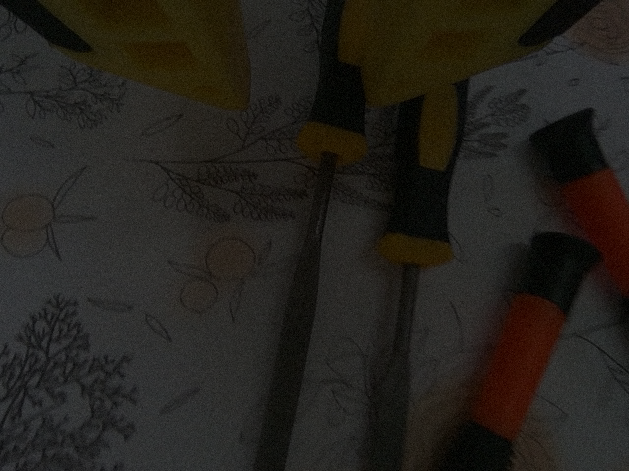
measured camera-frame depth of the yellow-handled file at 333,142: 0.09 m
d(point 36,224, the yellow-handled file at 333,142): 0.07 m
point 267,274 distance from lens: 0.09 m
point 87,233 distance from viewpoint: 0.09 m
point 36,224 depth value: 0.09 m
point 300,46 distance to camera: 0.11 m
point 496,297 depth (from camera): 0.10 m
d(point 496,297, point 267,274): 0.06 m
